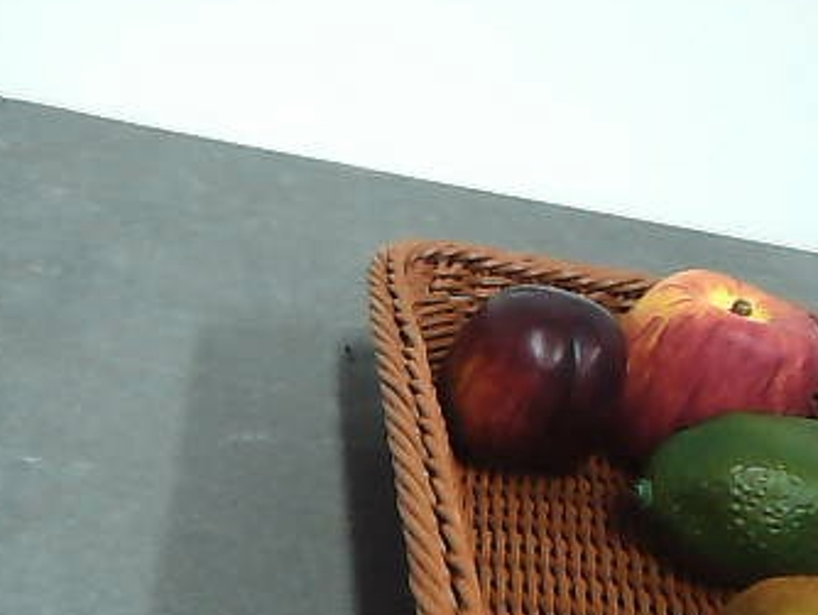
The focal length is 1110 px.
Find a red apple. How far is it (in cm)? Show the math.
Pixel: (718, 346)
Edges: (627, 372), (815, 323)
Span in the image = sqrt((815 - 627)^2 + (372 - 323)^2) = 194 px
Actual span: about 6.4 cm
Distance from the camera = focal length * actual span / span in the image = 1110 * 6.4 / 194 = 36.6 cm
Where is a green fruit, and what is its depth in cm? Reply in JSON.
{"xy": [757, 498], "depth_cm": 33.3}
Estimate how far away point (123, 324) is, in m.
0.46
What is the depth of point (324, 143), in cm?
69.7
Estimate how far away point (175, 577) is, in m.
0.33
